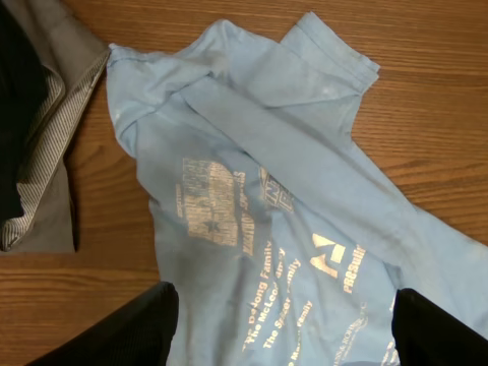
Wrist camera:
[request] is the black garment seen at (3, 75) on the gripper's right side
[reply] no
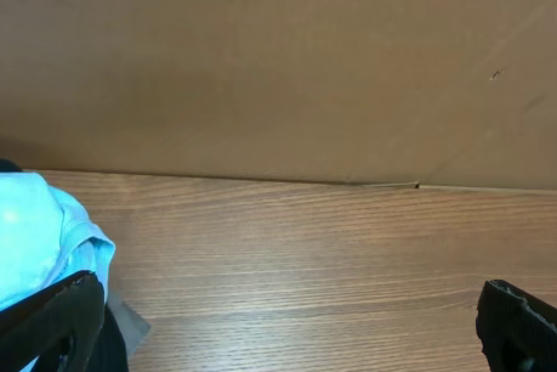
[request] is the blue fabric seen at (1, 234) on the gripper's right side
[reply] no
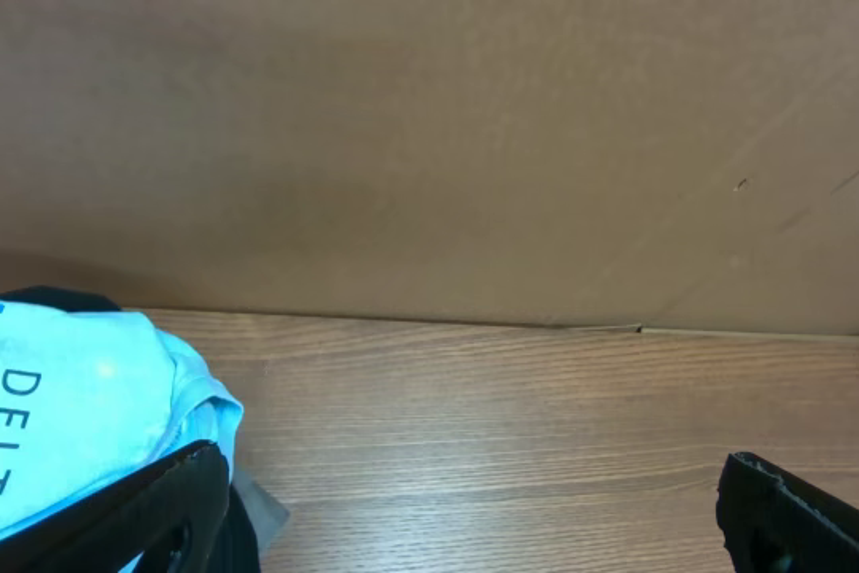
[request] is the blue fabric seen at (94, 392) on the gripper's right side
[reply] no
